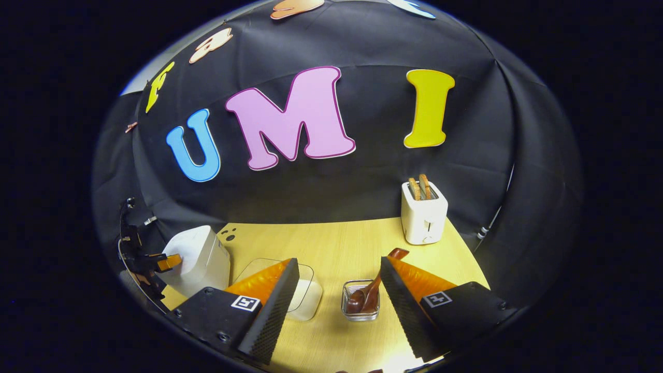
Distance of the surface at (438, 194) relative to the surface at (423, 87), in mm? 376 mm
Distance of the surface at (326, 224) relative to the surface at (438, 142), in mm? 565 mm
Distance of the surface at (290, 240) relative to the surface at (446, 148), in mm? 706 mm
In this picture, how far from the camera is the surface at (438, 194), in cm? 45.1 cm
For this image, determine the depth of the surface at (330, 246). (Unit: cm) 56.0 cm
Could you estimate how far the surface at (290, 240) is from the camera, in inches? 24.5 in
